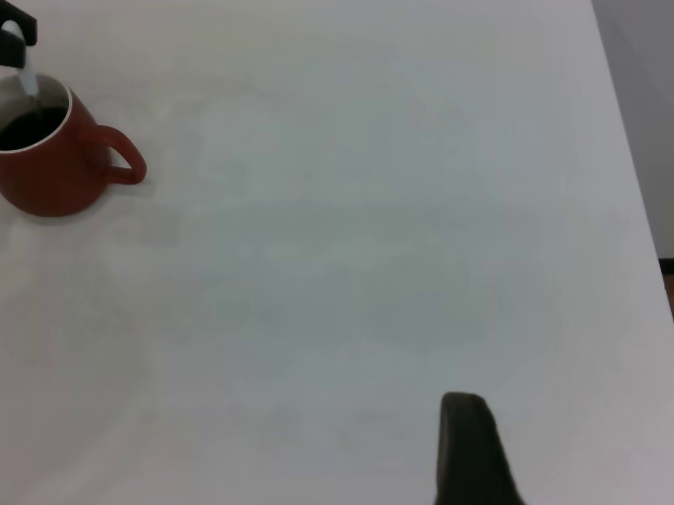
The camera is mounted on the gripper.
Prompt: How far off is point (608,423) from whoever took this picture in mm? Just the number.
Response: 485

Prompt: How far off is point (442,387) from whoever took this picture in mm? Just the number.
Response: 496

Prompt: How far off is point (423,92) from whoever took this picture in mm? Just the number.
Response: 643

